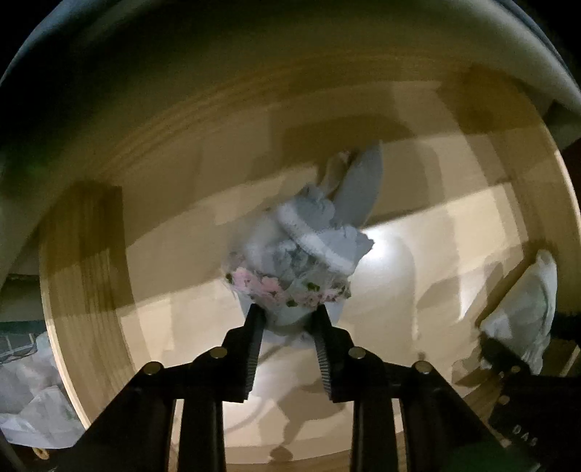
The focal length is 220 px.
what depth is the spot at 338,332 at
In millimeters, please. 91 millimetres
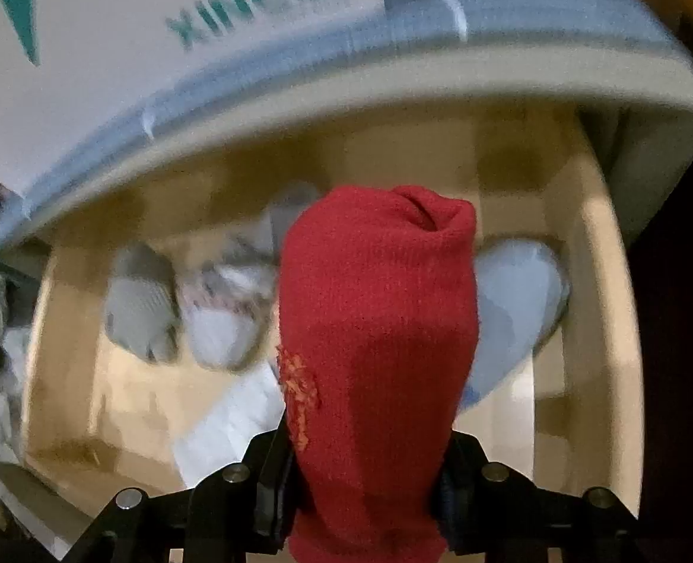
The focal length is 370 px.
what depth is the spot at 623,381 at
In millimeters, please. 113 millimetres
